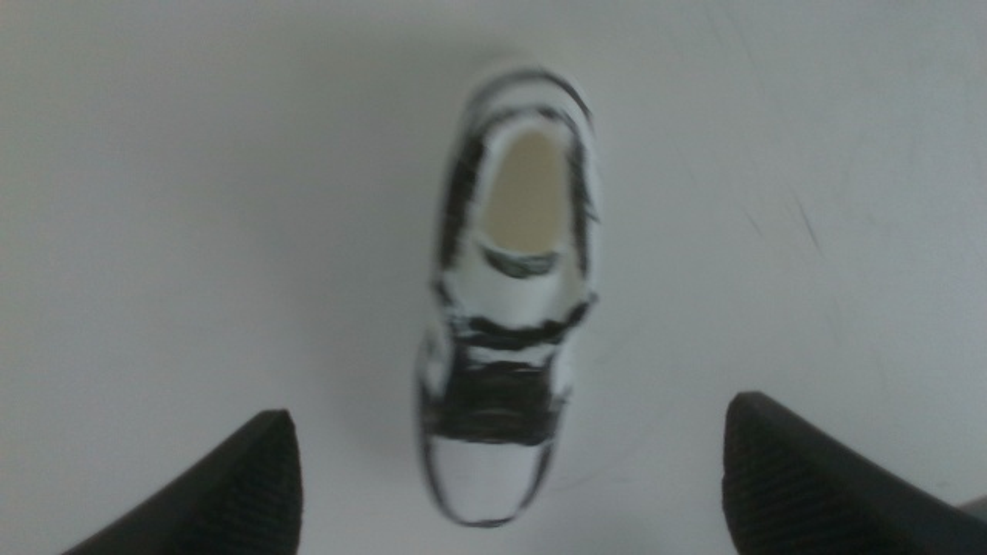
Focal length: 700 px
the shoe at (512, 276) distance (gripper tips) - 10.0 cm.
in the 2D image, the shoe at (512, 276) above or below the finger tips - Above.
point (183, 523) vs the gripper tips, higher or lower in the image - Lower.
